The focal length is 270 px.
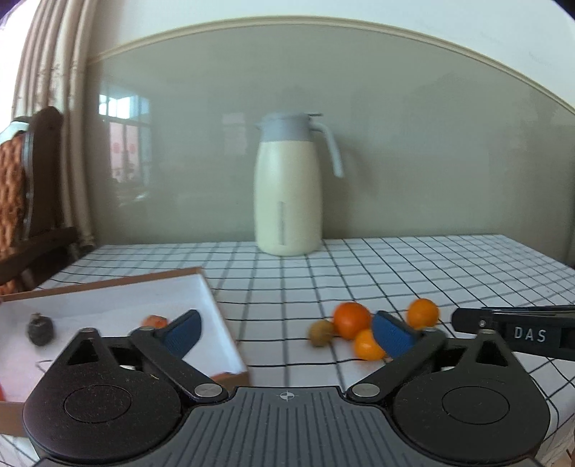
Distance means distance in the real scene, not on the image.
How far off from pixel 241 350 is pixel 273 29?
0.685 metres

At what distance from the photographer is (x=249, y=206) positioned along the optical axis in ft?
2.027

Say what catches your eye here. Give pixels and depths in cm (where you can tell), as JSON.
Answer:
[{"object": "dark fruit", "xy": [40, 329]}, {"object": "cream thermos jug", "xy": [287, 187], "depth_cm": 47.5}, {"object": "shallow white tray", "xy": [212, 305], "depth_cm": 26.7}]

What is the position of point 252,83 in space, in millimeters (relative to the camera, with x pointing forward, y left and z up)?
(538, 84, 384)

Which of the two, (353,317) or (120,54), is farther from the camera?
(120,54)

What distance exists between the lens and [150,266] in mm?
466

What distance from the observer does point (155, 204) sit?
0.609 metres

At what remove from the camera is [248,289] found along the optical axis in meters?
0.386

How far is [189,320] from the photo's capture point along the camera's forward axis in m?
0.116

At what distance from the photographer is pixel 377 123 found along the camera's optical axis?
57.1cm

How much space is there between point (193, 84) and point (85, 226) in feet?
1.542

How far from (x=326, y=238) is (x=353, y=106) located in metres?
0.330

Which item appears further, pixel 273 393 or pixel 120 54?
pixel 120 54

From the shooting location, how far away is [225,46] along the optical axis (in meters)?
0.507

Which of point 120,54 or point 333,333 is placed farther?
point 120,54

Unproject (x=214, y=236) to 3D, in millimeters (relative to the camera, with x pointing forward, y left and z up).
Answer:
(635, 177, 28)

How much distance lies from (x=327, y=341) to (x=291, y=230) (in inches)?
10.72

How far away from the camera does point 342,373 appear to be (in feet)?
0.720
